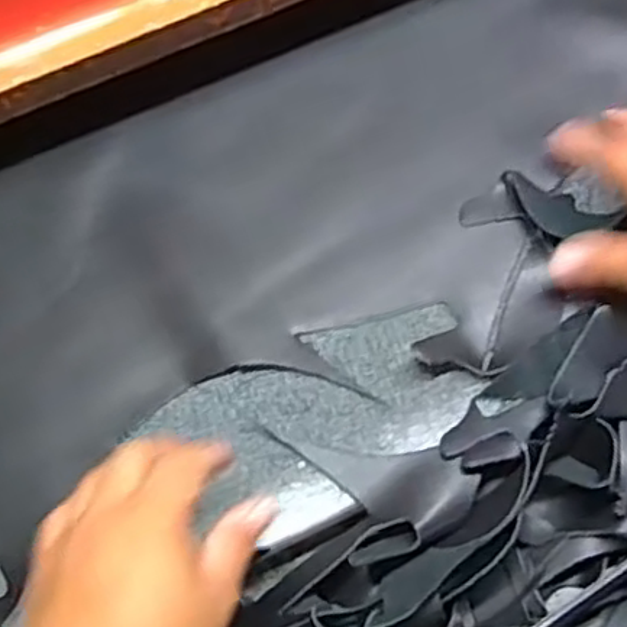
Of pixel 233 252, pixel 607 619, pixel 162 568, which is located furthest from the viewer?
pixel 233 252

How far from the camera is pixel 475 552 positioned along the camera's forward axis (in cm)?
45.4

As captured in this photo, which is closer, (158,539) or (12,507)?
(158,539)

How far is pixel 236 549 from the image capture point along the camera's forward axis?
1.271 ft

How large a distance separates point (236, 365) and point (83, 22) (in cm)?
20.6

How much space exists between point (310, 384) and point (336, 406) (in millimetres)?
20

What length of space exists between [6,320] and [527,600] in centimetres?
34.2

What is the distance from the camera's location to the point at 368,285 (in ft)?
1.730

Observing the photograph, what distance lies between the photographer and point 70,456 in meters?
0.503

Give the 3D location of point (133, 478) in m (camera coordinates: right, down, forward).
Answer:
(-0.078, 0.073, 0.384)

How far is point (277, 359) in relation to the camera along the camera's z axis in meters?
0.509

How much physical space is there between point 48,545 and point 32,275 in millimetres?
210

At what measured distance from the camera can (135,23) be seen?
522 millimetres

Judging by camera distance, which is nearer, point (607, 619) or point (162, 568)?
point (162, 568)

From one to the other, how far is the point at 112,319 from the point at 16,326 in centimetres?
5.8

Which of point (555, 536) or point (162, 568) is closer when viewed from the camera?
point (162, 568)

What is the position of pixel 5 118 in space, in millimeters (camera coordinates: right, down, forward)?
(-170, -106, 523)

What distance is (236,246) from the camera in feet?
1.747

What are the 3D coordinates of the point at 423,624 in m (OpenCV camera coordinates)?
(0.059, 0.168, 0.453)

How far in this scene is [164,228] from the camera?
53.7 cm

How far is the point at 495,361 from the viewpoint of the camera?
0.501m

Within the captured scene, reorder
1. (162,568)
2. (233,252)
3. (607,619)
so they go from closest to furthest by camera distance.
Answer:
(162,568) → (607,619) → (233,252)
